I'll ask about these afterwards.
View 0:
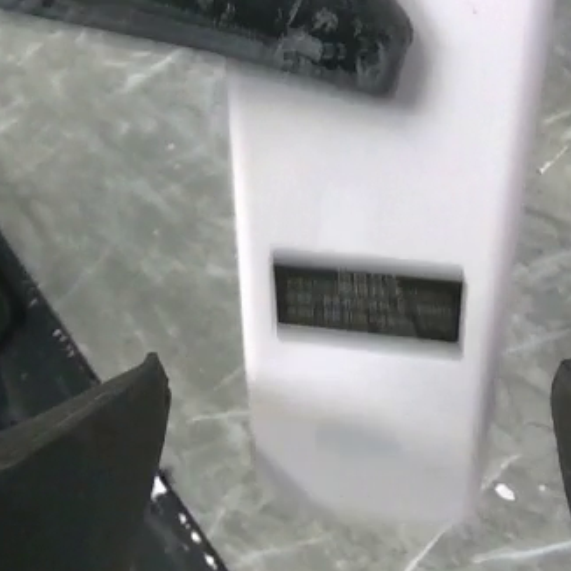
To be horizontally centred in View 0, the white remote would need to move left.
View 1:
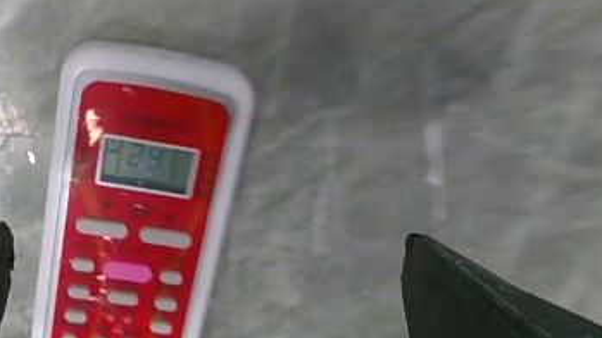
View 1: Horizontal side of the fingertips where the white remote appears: left
